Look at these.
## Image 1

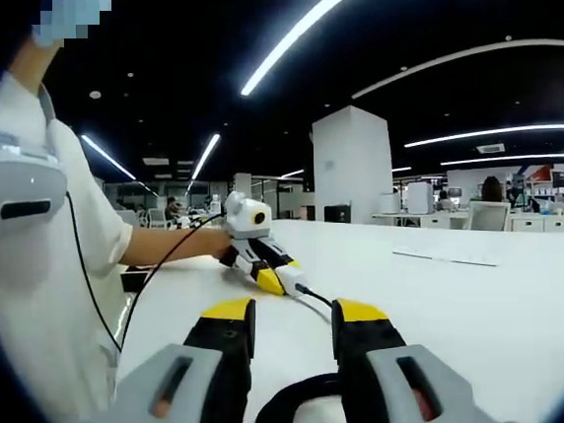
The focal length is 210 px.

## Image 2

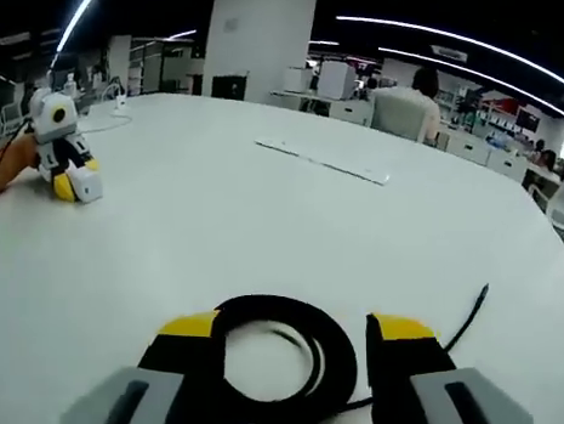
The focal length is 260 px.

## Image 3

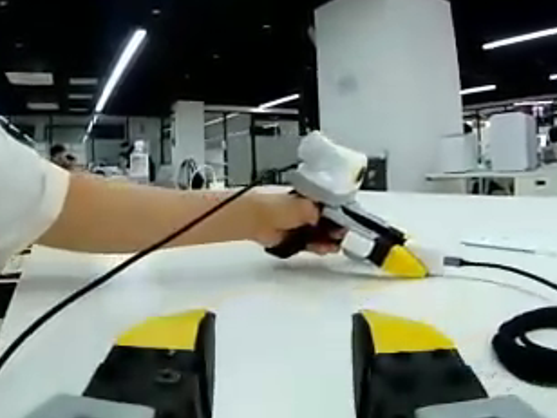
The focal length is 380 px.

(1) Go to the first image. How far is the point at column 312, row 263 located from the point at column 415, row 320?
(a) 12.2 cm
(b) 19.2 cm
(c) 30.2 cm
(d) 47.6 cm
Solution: (c)
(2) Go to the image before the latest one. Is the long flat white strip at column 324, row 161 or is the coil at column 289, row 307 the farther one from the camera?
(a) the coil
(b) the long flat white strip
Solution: (b)
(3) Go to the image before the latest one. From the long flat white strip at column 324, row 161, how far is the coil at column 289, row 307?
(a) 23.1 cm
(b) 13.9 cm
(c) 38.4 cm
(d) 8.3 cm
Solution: (c)
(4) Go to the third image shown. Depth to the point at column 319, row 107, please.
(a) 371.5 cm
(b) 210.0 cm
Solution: (a)
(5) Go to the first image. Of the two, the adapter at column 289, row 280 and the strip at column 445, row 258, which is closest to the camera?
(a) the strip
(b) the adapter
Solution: (b)
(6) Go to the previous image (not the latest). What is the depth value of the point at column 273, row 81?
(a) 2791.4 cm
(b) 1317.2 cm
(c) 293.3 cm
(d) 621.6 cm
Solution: (c)
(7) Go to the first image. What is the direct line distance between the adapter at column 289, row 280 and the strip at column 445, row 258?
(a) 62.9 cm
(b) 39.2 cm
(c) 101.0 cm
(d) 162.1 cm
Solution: (b)
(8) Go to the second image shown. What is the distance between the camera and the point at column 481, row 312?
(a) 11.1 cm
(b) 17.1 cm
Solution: (b)
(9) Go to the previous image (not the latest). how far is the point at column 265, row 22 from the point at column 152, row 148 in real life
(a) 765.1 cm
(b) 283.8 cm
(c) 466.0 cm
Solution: (b)
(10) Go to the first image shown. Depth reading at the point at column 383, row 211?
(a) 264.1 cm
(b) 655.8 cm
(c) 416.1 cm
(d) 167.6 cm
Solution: (a)
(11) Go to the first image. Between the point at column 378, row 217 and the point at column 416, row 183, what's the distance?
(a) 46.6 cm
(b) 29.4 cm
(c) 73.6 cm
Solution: (c)
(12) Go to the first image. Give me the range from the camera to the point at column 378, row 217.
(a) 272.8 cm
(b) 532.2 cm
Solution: (a)
